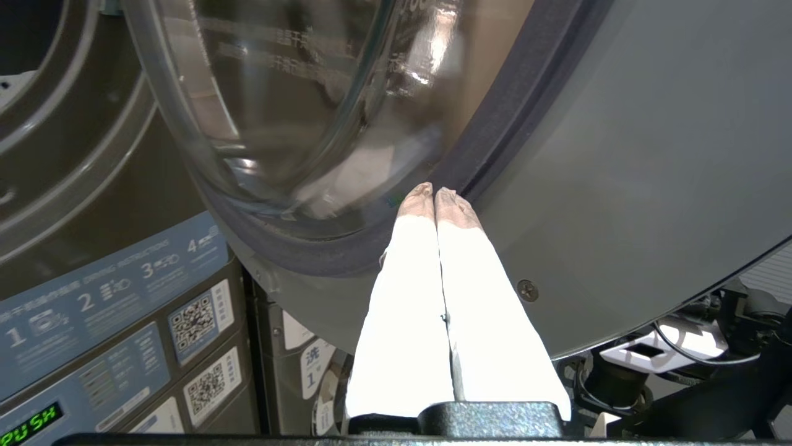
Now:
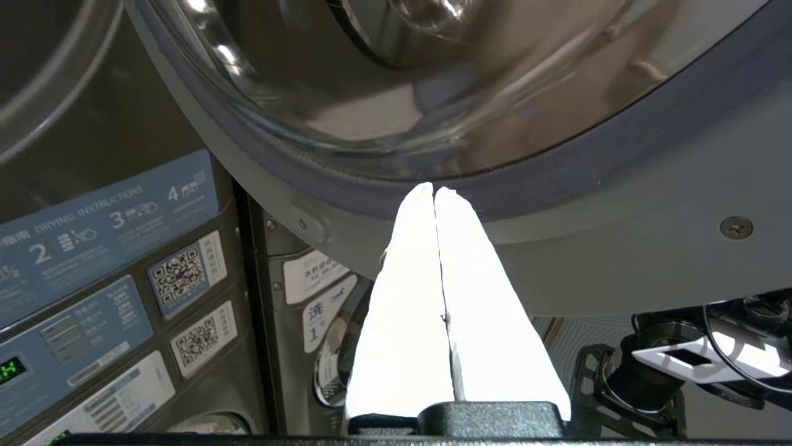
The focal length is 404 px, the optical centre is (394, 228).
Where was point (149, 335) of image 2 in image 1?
[166, 381]
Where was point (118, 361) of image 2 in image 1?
[139, 407]
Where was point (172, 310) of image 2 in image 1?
[187, 355]
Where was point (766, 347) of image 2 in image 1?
[703, 333]
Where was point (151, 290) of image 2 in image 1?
[169, 337]
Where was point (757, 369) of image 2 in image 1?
[700, 352]
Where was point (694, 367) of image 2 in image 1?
[651, 358]
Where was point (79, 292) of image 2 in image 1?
[112, 338]
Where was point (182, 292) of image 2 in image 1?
[196, 339]
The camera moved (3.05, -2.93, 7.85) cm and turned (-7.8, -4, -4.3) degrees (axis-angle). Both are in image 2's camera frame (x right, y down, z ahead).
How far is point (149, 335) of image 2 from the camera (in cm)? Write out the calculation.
In image 1: (166, 381)
Lens distortion: small
With the camera's turn undone = (166, 381) rotated by (7.8, 4, 4.3) degrees = (201, 302)
Parallax in x = 201 - 149 = 52 px
Pixels from centre = 201 - 394 = -193 px
Depth = (focal length * move right - pixels from centre * move ahead) / parallax = (404 * 3.05 - (-193) * 7.85) / 52 = (1232.2 - (-1515.05)) / 52 = 2747.25 / 52 = 52.8 cm
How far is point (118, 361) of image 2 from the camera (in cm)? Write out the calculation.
In image 1: (139, 407)
Lens distortion: small
With the camera's turn undone = (139, 407) rotated by (7.8, 4, 4.3) degrees = (177, 322)
Parallax in x = 177 - 118 = 59 px
Pixels from centre = 177 - 394 = -217 px
Depth = (focal length * move right - pixels from centre * move ahead) / parallax = (404 * 3.05 - (-217) * 7.85) / 59 = (1232.2 - (-1703.45)) / 59 = 2935.65 / 59 = 49.8 cm
